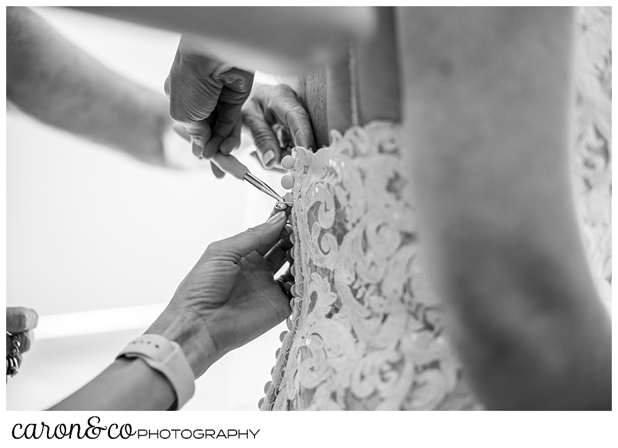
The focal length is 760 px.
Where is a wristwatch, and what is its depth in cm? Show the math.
Pixel: (164, 363)
Opposite edges: (138, 337), (193, 392)
Size in pixels = sqrt((193 - 138)**2 + (392 - 337)**2) = 78 px
Physical size ~ 6.5 cm
Distance from the camera = focal length * physical size / size in pixels = 760 * 6.5 / 78 = 63.3 cm
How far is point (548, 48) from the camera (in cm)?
49.2
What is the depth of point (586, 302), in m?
0.49
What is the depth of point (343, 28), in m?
0.52
